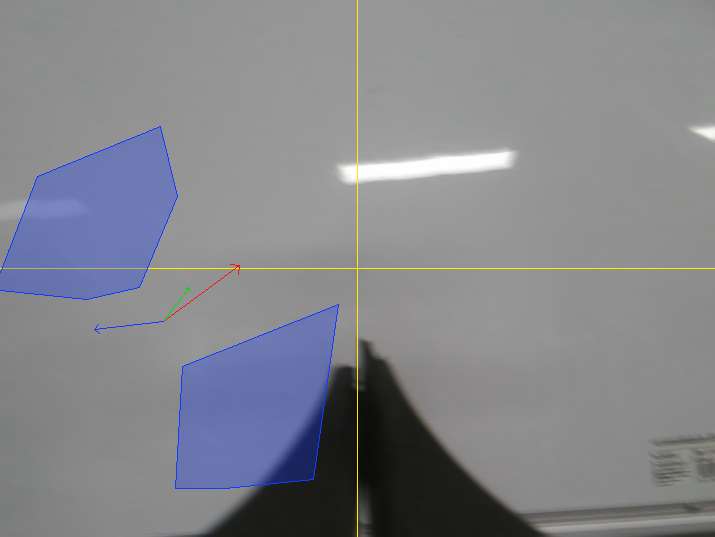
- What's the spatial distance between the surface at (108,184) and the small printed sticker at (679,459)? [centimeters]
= 35.2
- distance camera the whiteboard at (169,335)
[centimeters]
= 31.4
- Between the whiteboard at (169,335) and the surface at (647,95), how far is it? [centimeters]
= 29.1
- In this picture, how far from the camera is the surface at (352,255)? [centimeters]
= 30.4
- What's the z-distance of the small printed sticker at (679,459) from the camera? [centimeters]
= 30.7
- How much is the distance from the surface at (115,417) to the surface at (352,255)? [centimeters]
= 16.7
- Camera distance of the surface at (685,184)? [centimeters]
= 29.5
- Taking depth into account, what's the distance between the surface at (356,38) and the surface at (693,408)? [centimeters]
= 27.2
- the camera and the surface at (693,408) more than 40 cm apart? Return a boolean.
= False
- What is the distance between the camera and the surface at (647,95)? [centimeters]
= 29.2
